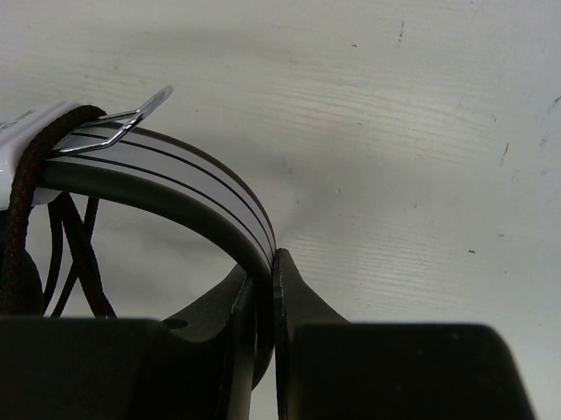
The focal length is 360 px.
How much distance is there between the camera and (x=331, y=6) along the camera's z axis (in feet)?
0.767

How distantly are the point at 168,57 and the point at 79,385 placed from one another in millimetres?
265

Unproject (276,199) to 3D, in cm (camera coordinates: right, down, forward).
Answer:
(-0.3, -0.8, 26.5)

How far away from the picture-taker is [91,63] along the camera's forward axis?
267mm

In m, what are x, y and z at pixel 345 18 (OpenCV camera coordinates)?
(0.042, -0.123, 0.234)

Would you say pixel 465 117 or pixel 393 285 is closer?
pixel 465 117

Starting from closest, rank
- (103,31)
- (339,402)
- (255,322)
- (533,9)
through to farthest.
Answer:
(339,402), (255,322), (533,9), (103,31)

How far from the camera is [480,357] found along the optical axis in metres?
0.032

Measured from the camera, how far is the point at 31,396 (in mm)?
30

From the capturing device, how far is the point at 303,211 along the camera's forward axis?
0.864 feet

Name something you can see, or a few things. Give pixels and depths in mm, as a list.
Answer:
- headband (177, 172): 102 mm

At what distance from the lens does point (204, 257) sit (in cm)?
28.3

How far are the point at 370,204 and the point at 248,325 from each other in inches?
7.17

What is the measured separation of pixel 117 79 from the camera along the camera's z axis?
0.266 meters

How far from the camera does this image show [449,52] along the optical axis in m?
0.228

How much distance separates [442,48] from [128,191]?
21.9cm

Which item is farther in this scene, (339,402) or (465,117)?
(465,117)

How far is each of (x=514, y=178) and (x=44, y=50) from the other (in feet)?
1.133
